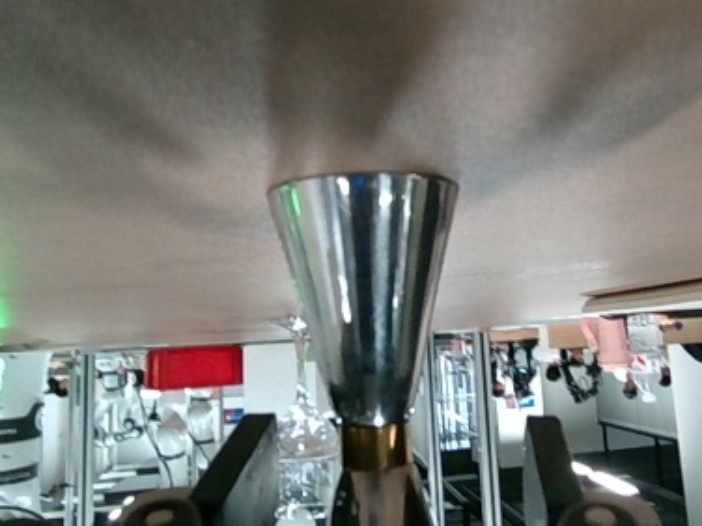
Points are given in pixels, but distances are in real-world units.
1. Next, the distance between pixel (217, 163) and pixel (38, 191). Tell me briefly.
It's about 4.0 cm.
2. At what distance from the camera does pixel (497, 71) appear? Tell me briefly.
Looks like 8.8 cm.
3. How far apart, point to point, are pixel (585, 170) and pixel (572, 159)? Tell me briefly.
Looks like 1.1 cm.
4. How far back from the lens is pixel (370, 293)? Tell me briefly.
Approximately 13.6 cm.
5. How far into the scene is pixel (572, 159), counting from the camera? Tell me briefly.
Its depth is about 13.1 cm.
